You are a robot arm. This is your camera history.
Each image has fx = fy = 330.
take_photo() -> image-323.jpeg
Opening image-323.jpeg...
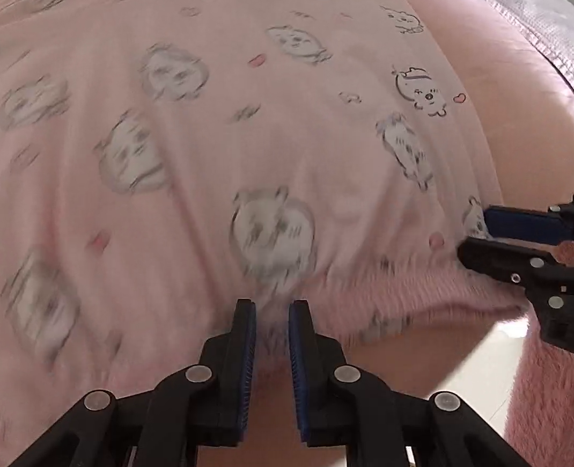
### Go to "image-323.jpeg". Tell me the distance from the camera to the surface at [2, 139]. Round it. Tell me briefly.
Estimated at 4 inches.

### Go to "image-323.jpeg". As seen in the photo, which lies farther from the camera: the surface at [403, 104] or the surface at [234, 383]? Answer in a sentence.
The farther one is the surface at [403, 104].

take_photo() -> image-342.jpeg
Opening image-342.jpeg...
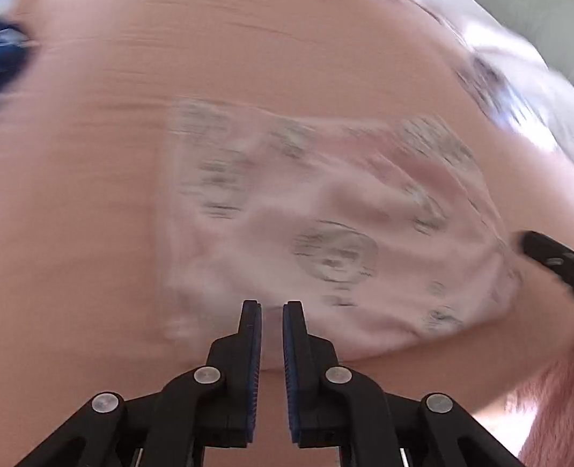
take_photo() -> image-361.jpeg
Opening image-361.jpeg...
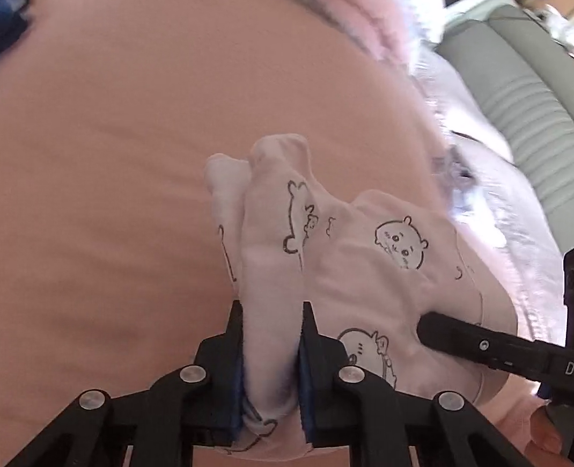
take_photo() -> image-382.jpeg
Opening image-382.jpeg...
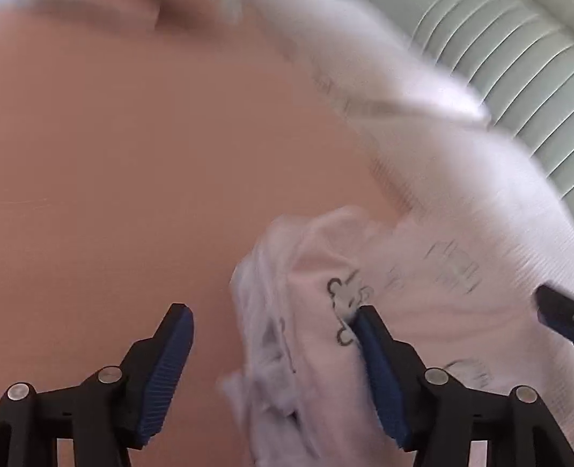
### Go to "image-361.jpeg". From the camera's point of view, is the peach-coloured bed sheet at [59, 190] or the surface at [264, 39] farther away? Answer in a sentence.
It's the surface at [264, 39].

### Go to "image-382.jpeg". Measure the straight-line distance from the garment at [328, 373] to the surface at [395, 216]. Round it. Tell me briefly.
About 8 inches, straight-line.

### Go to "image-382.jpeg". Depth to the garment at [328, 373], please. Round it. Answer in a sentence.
The depth is 4 inches.

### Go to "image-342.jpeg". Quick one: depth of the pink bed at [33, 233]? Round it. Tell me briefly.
6 inches.

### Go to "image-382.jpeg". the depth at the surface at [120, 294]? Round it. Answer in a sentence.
The depth is 5 inches.

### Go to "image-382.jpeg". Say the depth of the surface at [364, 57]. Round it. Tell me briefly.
About 17 inches.

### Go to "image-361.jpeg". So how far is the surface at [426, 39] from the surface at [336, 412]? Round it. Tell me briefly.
Roughly 35 inches in a straight line.

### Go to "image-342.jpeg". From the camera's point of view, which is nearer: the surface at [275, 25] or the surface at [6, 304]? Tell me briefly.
The surface at [6, 304], by the look of it.

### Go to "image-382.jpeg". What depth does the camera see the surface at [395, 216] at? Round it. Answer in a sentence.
I'd say 11 inches.

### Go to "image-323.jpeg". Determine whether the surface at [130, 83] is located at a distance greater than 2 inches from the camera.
yes

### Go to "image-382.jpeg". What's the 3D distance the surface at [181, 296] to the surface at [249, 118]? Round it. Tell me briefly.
7 inches or so.

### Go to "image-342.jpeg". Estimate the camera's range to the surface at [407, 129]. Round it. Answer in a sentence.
The depth is 12 inches.

